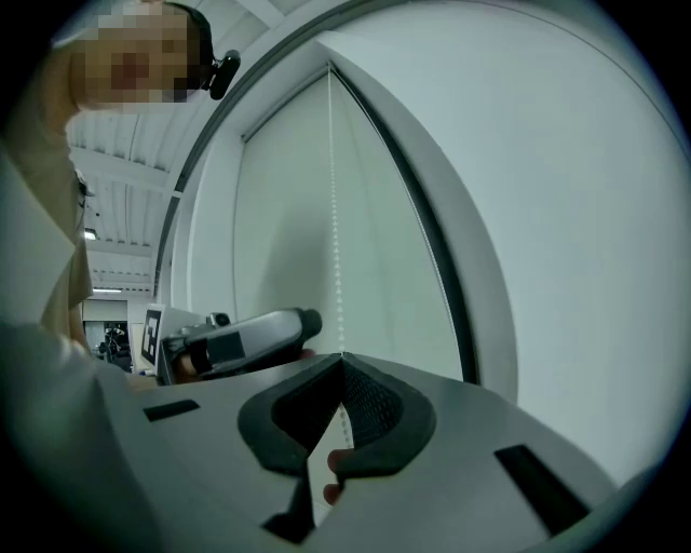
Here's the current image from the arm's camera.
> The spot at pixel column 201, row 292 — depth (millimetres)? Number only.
559
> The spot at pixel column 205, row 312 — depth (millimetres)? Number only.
553
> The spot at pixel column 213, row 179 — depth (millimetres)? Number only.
706
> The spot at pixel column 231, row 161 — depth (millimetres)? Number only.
838
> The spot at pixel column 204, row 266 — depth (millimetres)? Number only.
598
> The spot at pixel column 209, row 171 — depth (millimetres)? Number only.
691
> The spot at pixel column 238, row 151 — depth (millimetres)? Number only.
893
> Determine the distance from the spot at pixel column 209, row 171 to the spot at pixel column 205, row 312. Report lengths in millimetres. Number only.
790
